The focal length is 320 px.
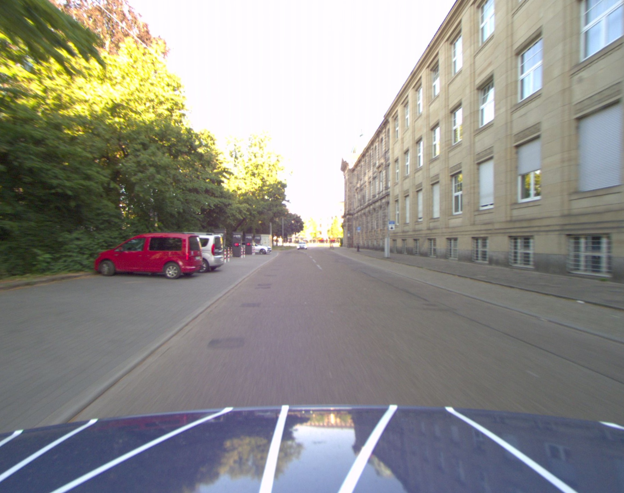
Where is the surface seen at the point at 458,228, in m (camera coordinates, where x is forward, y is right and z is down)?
(20.81, 8.99, -1.16)

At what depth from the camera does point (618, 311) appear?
25.1 ft

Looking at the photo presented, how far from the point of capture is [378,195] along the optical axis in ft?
141

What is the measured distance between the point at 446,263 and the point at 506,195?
575cm

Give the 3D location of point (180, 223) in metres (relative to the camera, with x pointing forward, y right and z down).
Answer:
(22.60, -9.78, -1.68)

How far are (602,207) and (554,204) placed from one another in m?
1.84

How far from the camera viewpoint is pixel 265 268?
63.5 feet

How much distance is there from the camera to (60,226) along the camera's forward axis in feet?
38.1

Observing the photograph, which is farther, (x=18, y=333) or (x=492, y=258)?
(x=492, y=258)

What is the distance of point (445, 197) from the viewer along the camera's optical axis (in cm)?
2271

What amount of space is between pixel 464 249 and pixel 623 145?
9885 millimetres

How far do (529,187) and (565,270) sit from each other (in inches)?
210

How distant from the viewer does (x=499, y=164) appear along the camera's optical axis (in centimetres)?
1658

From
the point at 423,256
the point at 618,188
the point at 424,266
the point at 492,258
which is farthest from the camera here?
the point at 423,256

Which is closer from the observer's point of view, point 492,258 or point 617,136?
point 617,136

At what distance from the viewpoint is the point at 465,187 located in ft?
65.2

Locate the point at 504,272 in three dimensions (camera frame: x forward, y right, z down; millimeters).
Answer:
(14724, 8295, 1157)

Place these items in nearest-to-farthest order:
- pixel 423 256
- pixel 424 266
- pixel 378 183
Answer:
pixel 424 266 < pixel 423 256 < pixel 378 183

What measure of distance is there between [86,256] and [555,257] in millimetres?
18741

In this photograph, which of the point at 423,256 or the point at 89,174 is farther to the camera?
the point at 423,256

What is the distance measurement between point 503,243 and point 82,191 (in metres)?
18.7

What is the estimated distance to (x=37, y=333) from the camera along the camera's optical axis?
5.20m

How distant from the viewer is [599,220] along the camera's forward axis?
37.0 feet
